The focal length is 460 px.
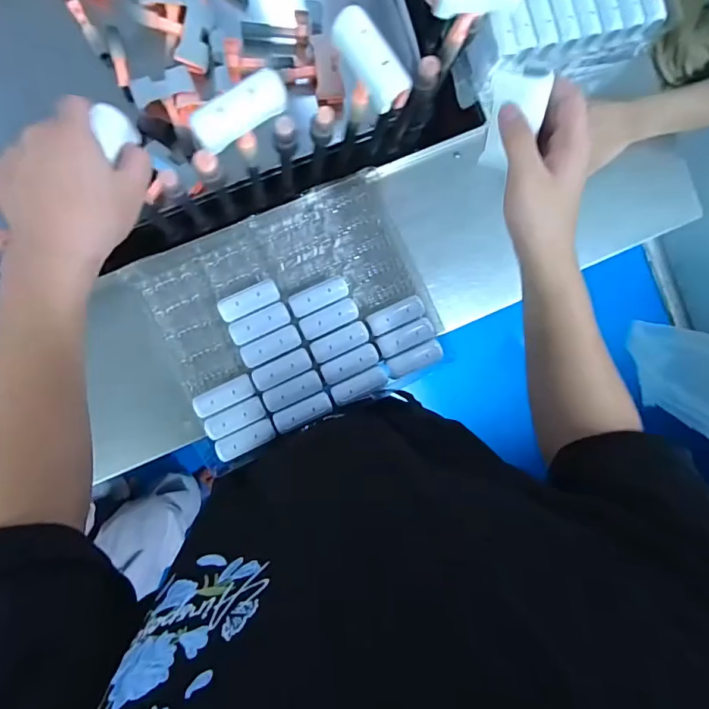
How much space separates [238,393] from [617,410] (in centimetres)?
41.3

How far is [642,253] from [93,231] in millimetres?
1718

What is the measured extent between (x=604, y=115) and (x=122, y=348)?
705mm

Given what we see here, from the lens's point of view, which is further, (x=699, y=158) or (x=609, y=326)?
(x=609, y=326)

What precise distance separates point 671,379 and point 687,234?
1.984 ft

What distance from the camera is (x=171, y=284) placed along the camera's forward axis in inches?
22.33

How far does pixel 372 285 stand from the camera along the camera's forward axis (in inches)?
23.60

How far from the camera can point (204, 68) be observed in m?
0.585

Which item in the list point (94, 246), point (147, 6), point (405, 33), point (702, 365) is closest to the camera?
point (94, 246)

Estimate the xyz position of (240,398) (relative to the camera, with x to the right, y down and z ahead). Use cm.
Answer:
(-14.4, 5.6, 57.6)

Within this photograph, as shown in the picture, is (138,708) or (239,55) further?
(239,55)

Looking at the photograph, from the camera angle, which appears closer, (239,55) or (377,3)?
(239,55)

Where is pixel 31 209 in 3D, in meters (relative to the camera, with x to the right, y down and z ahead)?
(-0.210, -0.094, 0.298)

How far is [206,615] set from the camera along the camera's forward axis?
10.35 inches

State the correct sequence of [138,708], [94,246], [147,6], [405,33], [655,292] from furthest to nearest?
[655,292], [405,33], [147,6], [94,246], [138,708]

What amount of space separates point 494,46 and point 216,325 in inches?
18.65

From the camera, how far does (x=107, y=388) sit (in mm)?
590

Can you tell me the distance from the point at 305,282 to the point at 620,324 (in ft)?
4.863

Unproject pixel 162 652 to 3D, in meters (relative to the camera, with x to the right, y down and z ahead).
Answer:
(-0.104, 0.161, 0.245)

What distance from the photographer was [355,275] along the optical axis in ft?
1.973

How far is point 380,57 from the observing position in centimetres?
37.3

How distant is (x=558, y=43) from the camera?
1.913 ft

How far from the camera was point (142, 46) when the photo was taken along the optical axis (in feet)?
1.942
